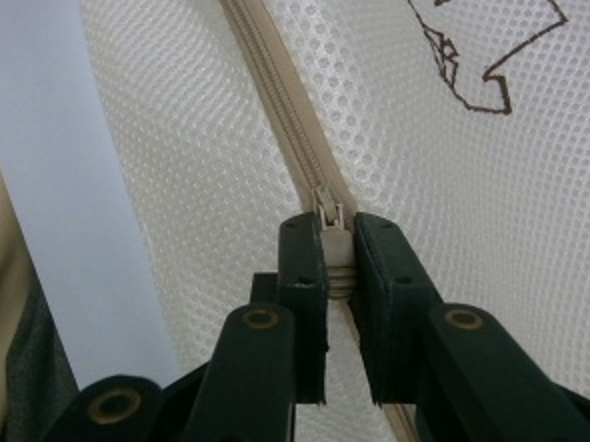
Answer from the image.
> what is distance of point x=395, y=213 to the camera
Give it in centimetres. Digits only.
10
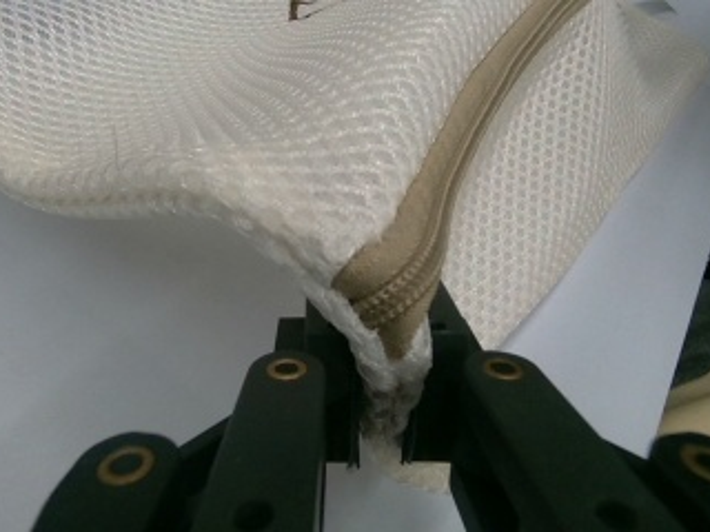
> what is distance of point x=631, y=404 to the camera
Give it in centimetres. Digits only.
16
